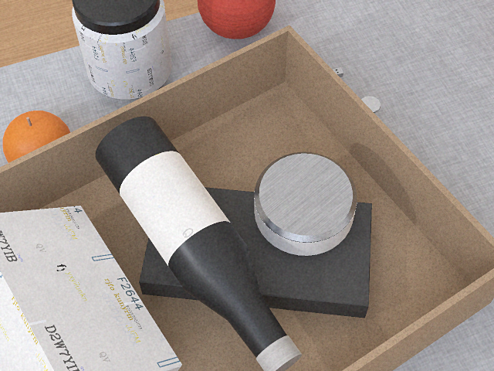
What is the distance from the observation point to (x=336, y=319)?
633 mm

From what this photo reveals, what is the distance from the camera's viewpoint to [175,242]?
0.582 m

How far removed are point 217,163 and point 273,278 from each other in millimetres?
144

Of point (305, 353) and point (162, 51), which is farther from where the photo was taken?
point (162, 51)

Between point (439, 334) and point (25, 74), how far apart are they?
480 millimetres

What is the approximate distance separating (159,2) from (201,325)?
0.298 m

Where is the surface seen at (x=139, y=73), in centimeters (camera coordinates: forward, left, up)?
(73.1, 10.3, 10.8)

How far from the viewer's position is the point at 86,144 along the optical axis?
26.15 inches

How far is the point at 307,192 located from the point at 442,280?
0.465 feet

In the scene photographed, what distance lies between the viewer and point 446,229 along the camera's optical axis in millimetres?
638

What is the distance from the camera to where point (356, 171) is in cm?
71.4

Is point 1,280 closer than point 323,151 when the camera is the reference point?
Yes

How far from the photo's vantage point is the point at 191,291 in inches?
23.00

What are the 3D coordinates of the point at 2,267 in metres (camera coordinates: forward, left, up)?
(0.540, 0.173, -0.058)

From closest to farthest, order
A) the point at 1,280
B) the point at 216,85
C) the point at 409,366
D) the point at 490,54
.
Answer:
the point at 1,280
the point at 409,366
the point at 216,85
the point at 490,54

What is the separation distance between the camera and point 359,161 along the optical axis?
0.716 m

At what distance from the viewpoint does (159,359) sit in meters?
0.551

